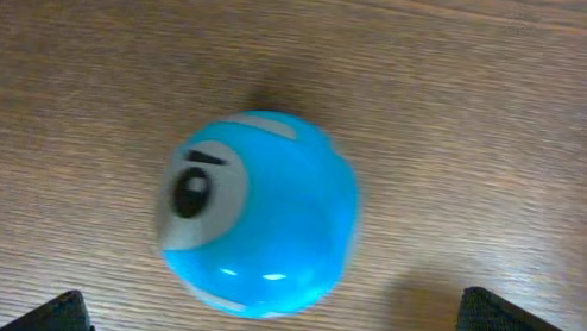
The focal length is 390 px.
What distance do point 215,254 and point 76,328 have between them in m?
0.036

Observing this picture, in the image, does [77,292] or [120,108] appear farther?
[120,108]

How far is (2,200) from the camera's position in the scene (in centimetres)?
15.5

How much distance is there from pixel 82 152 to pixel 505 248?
17.5 centimetres

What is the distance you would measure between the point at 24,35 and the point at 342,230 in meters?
0.147

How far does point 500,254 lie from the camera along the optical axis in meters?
0.157

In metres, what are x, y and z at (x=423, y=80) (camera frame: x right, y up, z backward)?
(0.050, 0.033, -0.152)

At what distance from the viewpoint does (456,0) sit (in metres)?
0.149

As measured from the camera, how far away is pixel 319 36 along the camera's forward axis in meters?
0.150

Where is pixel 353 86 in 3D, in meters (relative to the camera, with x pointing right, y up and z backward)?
(0.023, 0.031, -0.152)

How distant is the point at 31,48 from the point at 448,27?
165 millimetres

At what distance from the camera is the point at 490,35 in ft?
0.494

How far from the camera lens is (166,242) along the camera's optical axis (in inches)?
4.00

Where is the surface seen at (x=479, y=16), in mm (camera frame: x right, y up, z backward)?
(71, 57, -150)

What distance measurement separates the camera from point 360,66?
0.496 ft

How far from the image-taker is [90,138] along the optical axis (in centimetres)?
15.3

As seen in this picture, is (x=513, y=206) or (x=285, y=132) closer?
(x=285, y=132)

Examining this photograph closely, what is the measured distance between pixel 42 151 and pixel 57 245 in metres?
0.040

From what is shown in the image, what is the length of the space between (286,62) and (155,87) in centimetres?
5.3

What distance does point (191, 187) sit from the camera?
0.322ft

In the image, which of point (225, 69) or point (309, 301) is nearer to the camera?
point (309, 301)
